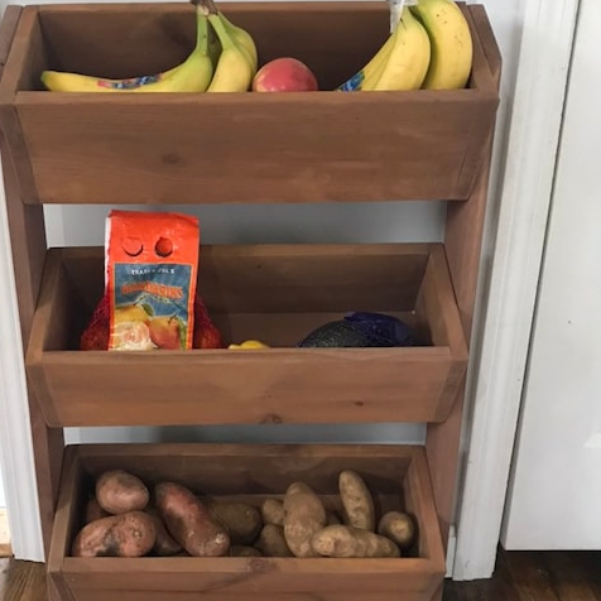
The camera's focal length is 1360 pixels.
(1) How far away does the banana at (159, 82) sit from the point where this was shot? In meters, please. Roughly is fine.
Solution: Approximately 1.7 m.
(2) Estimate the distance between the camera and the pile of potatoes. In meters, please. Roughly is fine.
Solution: Roughly 2.0 m.
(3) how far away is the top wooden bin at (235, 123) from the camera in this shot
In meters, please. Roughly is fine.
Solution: Estimated at 1.7 m.
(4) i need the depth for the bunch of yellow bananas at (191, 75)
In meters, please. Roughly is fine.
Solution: It's roughly 1.7 m from the lens.
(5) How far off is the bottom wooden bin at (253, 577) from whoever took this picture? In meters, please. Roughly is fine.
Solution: The camera is 1.9 m from the bottom wooden bin at (253, 577).
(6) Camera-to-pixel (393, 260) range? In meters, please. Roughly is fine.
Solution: Roughly 1.9 m from the viewpoint.
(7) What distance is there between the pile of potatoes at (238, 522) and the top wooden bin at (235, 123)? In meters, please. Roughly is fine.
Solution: About 0.7 m, straight-line.
